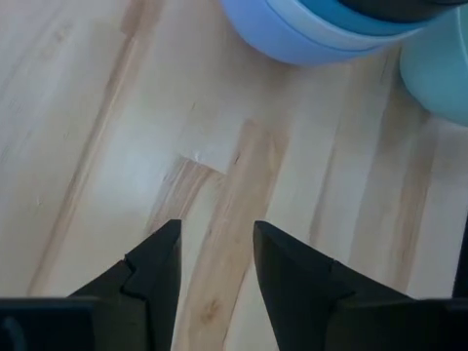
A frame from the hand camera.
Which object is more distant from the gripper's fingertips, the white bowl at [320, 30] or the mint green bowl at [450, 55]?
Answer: The mint green bowl
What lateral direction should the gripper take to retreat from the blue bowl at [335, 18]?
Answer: Left
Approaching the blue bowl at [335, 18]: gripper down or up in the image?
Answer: Up
